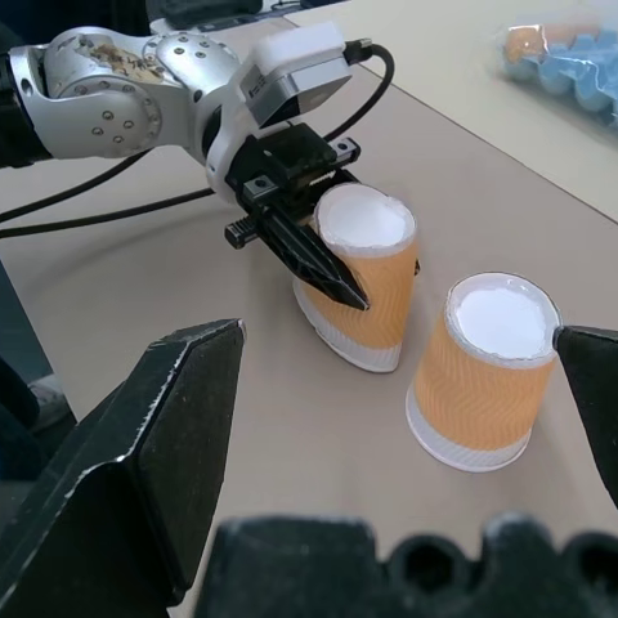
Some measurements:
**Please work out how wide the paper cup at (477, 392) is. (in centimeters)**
Approximately 6 centimeters.

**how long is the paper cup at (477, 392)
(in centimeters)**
Approximately 10 centimeters.

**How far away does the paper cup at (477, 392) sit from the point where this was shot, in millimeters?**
Approximately 229 millimeters.

